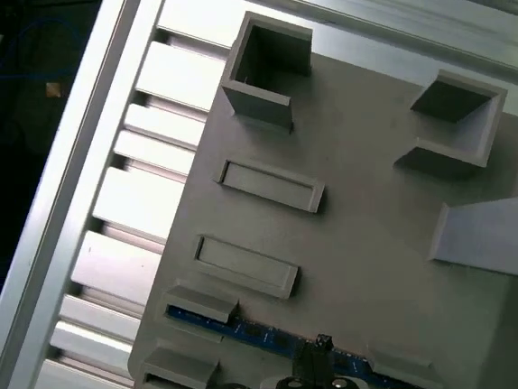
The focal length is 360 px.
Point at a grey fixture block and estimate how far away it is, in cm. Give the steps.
Pixel: (456, 114)
Opposite edges: (437, 174), (465, 77)
Apparent size = √((465 - 437)² + (174 - 77)²) = 101 px
True size ≈ 4.9 cm
Depth = focal length × true size / apparent size = 360 × 4.9 / 101 = 17.5 cm
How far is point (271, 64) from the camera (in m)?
0.20
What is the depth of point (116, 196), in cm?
21.0
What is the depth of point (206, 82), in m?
0.21
